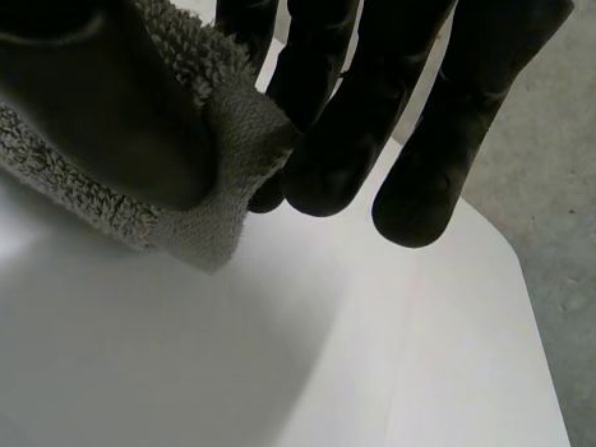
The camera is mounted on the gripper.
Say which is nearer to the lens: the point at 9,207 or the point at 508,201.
the point at 9,207

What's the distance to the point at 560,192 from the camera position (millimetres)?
about 574 mm

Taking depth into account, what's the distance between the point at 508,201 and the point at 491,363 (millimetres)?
about 320 mm

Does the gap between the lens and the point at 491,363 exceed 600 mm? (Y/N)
N

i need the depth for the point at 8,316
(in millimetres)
about 125 mm

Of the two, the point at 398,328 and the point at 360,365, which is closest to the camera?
the point at 360,365

